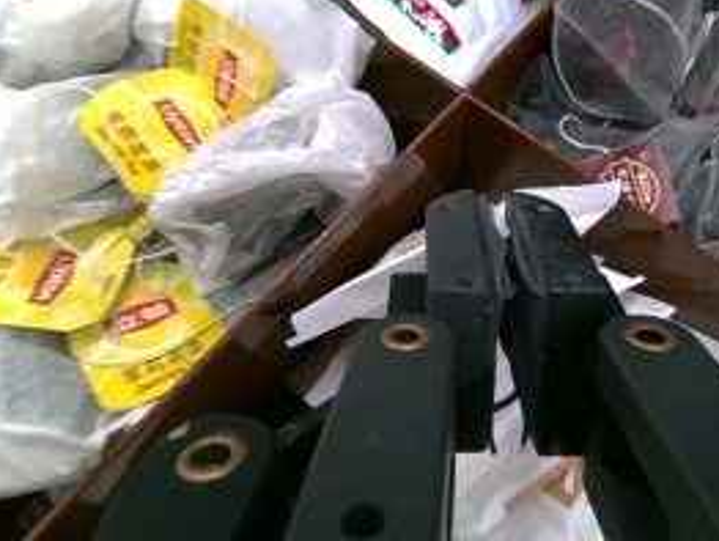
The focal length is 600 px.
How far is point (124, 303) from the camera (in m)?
0.129
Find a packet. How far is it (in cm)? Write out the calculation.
Pixel: (138, 350)
Edges: (91, 387), (194, 293)
Size in the image = √((194 - 91)² + (387 - 293)²) = 139 px
Physical size ≈ 2.8 cm
Distance from the camera = focal length · physical size / size in the image = 600 · 2.8 / 139 = 12.1 cm
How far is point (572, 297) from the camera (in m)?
0.075
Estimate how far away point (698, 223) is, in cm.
14.4
